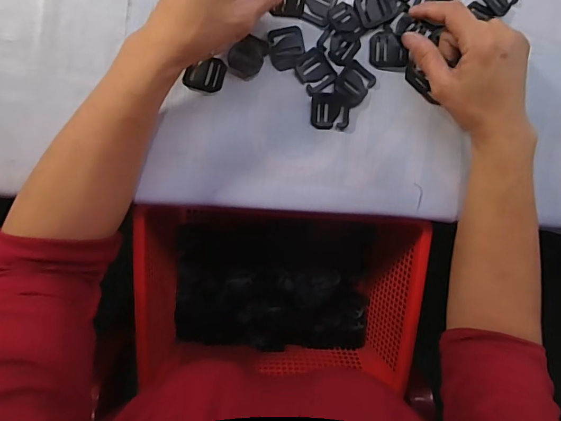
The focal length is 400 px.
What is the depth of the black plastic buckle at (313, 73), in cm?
36.2
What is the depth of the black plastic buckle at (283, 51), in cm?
35.8
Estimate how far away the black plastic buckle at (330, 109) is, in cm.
36.6
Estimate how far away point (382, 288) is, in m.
0.412
